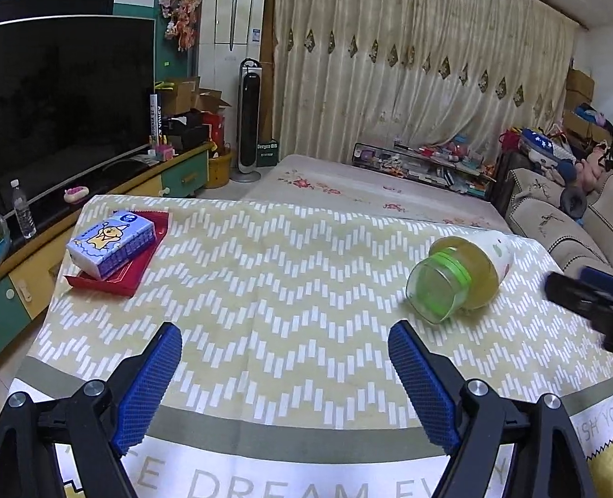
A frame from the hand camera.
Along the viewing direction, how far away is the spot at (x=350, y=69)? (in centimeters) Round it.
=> 228 cm
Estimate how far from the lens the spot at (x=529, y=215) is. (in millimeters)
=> 1529 mm
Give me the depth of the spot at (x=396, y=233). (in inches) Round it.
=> 12 in
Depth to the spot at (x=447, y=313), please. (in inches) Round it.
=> 9 in
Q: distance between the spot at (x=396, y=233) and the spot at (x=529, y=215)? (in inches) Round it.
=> 72 in
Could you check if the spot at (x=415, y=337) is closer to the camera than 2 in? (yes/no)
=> no
